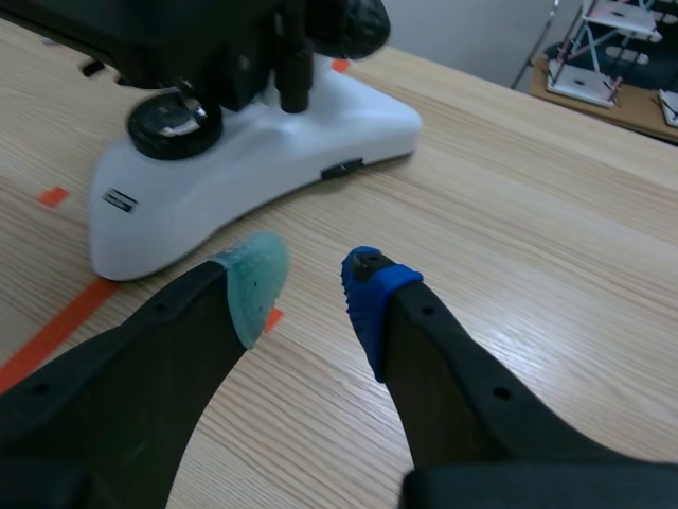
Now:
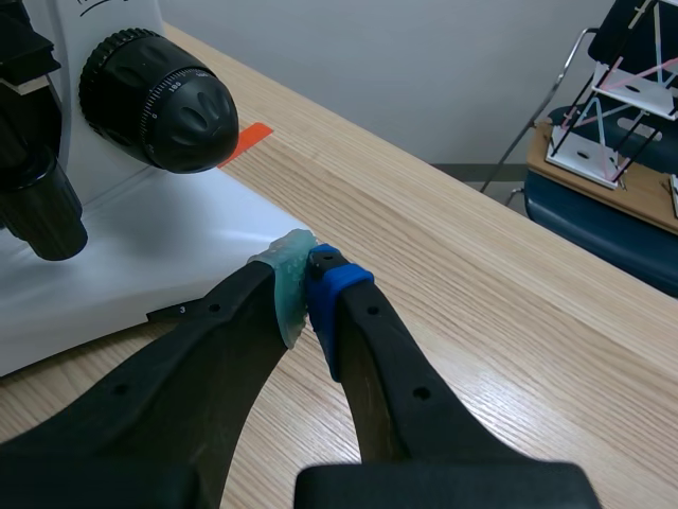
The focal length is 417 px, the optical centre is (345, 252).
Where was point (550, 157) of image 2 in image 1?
[550, 86]
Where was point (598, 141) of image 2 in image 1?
[591, 67]
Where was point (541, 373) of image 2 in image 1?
[583, 194]
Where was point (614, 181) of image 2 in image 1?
[610, 101]
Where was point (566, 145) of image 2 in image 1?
[563, 76]
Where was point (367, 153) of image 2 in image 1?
[425, 72]
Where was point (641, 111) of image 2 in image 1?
[626, 36]
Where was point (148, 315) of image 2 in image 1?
[322, 173]
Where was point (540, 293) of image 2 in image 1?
[573, 148]
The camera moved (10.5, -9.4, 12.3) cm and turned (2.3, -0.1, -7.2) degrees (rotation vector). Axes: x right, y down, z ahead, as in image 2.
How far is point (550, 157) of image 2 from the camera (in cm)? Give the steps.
In image 1: (550, 86)
Lens distortion: small
Corrected for the turn = (550, 86) rotated by (-2.3, 0.1, 7.2) degrees = (566, 131)
Parallax in y = 131 - 157 = -26 px
Pixels from centre = 131 - 252 = -121 px
Depth = (focal length · move down - pixels from centre · move ahead) / parallax = (417 · (-9.4) - (-121) · 12.3) / (-26) = (-3919.8 - (-1488.3)) / (-26) = -2431.5 / (-26) = 93.5 cm
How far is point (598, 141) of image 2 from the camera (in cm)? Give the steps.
In image 1: (591, 67)
Lens distortion: small
Corrected for the turn = (591, 67) rotated by (-2.3, 0.1, 7.2) degrees = (608, 118)
Parallax in y = 118 - 141 = -23 px
Pixels from centre = 118 - 252 = -134 px
Depth = (focal length · move down - pixels from centre · move ahead) / parallax = (417 · (-9.4) - (-134) · 12.3) / (-23) = (-3919.8 - (-1648.2)) / (-23) = -2271.6 / (-23) = 98.8 cm
